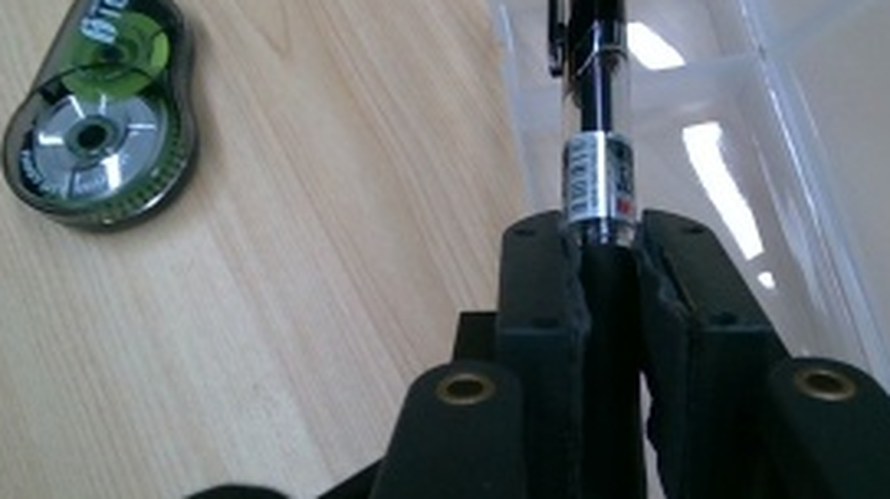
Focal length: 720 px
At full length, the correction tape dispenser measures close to 7 cm.
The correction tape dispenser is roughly 5 cm across.
